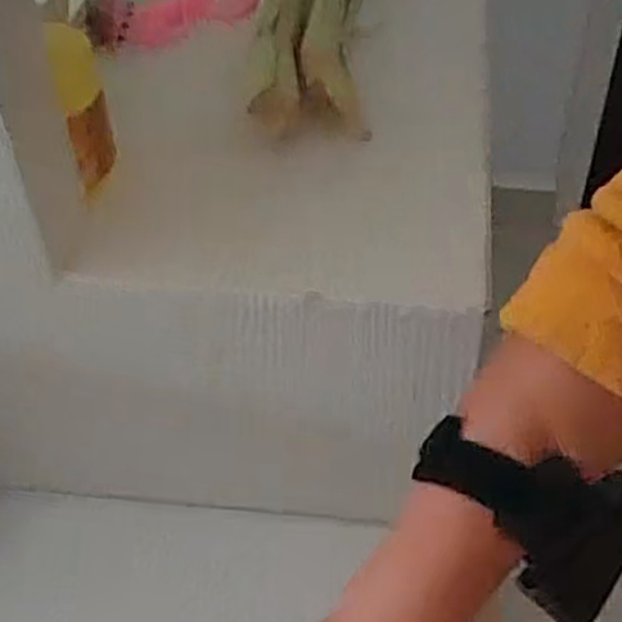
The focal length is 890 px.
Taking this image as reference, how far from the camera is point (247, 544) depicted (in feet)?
2.013

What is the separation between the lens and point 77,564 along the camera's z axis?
0.603 meters

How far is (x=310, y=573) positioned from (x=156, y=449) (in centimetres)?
13.7

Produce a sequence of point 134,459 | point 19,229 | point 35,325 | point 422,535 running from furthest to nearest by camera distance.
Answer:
point 134,459 > point 35,325 > point 19,229 > point 422,535

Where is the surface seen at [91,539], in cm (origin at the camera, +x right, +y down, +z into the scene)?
(-14.3, 15.0, 60.8)

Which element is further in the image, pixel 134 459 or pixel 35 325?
pixel 134 459

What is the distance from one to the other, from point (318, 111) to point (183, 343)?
0.533ft

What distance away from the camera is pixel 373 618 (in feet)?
1.150

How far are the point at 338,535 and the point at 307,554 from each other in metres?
0.024

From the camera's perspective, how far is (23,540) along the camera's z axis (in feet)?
1.952

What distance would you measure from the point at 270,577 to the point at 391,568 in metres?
0.271

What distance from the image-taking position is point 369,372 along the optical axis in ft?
1.648

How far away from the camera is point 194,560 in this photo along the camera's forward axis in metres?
0.612

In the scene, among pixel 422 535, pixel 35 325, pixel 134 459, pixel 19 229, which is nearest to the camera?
pixel 422 535

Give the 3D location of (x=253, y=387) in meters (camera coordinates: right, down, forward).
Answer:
(-0.032, 0.044, 0.521)

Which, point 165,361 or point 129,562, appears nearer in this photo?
point 165,361

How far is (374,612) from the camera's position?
351mm

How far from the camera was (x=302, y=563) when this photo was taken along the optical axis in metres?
0.607

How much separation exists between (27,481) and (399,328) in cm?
28.7

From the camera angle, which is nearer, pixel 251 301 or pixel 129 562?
pixel 251 301

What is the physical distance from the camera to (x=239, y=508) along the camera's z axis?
24.27 inches

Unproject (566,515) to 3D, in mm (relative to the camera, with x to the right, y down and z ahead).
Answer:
(111, 90, 386)
